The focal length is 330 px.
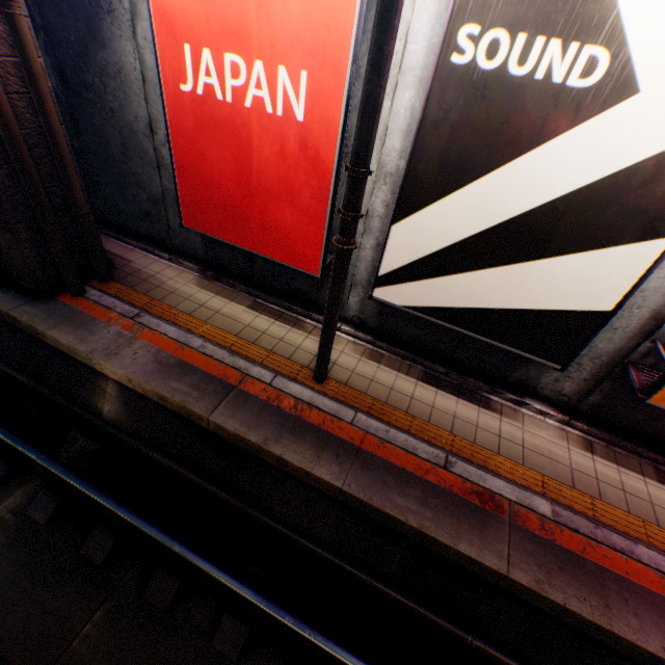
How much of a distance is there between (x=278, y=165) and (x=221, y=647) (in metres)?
5.78

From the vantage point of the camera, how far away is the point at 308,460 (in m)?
4.28

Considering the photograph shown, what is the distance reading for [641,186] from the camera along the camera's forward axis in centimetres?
301

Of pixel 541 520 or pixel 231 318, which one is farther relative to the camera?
pixel 231 318

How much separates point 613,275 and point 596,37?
212 centimetres

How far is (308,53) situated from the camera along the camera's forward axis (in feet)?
11.5

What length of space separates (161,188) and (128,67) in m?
1.79

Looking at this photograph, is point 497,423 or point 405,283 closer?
point 405,283

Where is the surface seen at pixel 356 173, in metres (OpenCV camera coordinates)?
(0.23, -1.53, 3.19)

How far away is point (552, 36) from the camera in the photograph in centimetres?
273

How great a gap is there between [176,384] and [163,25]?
4509 millimetres

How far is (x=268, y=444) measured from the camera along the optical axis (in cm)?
437

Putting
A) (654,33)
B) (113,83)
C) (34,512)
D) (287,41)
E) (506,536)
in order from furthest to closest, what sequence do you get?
(113,83) > (34,512) > (506,536) > (287,41) > (654,33)

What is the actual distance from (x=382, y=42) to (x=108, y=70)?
5246 millimetres

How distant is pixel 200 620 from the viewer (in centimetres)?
390

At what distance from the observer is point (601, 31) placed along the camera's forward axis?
2.61m

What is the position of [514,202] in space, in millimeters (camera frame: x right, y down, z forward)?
(1909, -1365, 3480)

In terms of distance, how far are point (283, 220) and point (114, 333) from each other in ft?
10.9

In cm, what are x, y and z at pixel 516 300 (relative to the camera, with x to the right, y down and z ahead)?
(224, -38, 404)

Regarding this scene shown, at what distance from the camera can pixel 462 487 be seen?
14.2ft

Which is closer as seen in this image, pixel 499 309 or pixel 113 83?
pixel 499 309

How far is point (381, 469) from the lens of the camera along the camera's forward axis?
4348 mm

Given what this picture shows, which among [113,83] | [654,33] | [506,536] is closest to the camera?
[654,33]
